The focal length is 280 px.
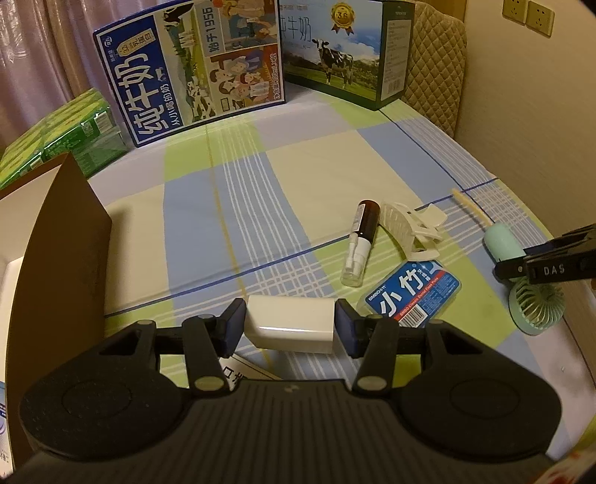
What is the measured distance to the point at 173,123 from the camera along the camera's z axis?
1.338ft

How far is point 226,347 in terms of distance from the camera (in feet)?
0.329

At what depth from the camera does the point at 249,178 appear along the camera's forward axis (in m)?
0.338

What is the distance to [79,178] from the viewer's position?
23.6 centimetres

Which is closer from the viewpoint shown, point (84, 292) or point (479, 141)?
point (84, 292)

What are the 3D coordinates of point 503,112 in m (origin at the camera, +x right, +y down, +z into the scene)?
(0.658, -0.381, 0.608)

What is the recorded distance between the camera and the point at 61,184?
197 millimetres

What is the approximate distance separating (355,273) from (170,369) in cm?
18.0

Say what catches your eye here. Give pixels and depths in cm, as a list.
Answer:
- brown box (63, 238): 18.7 cm
- white block (291, 328): 14.1 cm
- checked cloth (260, 178): 33.7 cm

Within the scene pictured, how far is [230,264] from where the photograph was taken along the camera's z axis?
26.3 centimetres

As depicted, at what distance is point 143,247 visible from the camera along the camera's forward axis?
281mm

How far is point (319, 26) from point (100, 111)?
1.280ft

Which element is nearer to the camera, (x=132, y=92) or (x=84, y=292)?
(x=84, y=292)

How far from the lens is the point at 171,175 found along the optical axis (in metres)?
0.353

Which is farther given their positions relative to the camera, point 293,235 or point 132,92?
point 132,92

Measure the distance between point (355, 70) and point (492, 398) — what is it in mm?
483

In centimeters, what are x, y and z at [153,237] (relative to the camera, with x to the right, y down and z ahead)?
(-15.7, 0.3, 28.8)

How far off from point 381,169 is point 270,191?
14.5 cm
